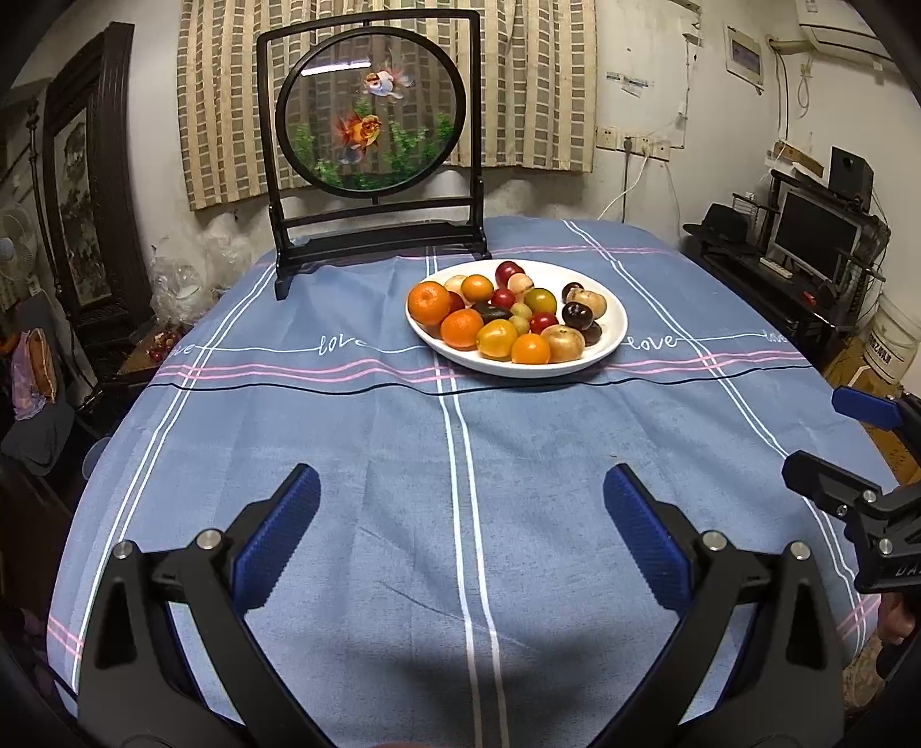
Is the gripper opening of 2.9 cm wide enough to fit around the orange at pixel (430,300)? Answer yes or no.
no
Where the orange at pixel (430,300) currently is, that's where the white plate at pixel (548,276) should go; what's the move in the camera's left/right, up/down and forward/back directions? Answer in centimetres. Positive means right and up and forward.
[-15.6, -5.8, -11.7]
